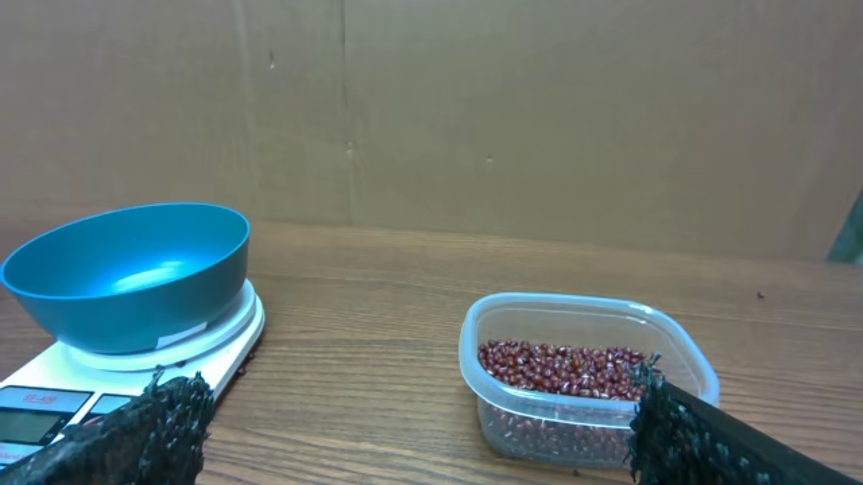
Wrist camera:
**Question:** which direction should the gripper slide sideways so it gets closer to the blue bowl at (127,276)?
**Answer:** left

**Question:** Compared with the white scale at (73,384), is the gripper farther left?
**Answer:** no

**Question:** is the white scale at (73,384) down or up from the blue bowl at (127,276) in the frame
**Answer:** down

